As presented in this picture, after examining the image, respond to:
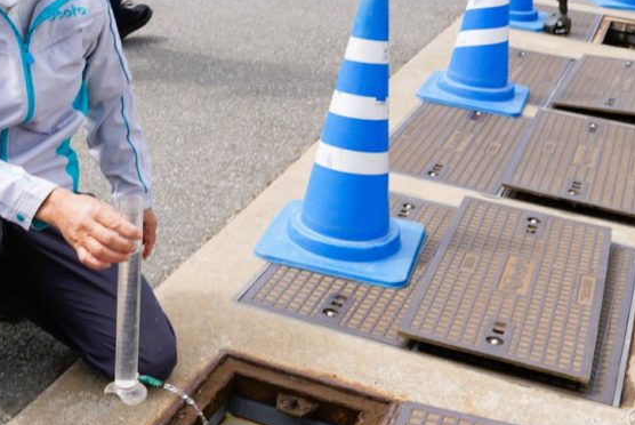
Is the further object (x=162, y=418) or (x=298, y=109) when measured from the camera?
(x=298, y=109)

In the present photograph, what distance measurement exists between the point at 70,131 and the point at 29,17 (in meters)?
0.34

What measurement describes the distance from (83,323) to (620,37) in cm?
500

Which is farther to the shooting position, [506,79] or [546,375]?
[506,79]

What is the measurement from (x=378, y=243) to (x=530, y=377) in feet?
2.29

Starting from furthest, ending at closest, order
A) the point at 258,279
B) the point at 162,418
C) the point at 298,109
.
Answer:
the point at 298,109 > the point at 258,279 > the point at 162,418

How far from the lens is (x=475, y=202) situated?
12.9 feet

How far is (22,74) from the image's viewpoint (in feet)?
8.36

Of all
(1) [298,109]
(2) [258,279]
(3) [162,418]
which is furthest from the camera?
(1) [298,109]

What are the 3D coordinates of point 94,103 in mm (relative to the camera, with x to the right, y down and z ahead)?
(-593, -289, 2847)

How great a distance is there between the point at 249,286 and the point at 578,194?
1430 millimetres

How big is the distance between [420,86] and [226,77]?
93cm

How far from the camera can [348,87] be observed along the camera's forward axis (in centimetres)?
341

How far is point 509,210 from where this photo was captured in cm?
391

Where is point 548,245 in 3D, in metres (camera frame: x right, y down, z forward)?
(0.76, 0.10, 3.66)

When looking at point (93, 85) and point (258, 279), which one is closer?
point (93, 85)

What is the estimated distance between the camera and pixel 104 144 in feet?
9.27

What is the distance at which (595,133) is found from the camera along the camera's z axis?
472 centimetres

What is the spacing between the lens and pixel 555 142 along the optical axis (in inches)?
181

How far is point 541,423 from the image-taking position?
2.76 meters

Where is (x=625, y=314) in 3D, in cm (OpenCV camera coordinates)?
(89, 29, 328)

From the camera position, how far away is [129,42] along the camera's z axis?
5.57m

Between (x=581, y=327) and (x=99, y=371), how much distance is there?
4.43 ft
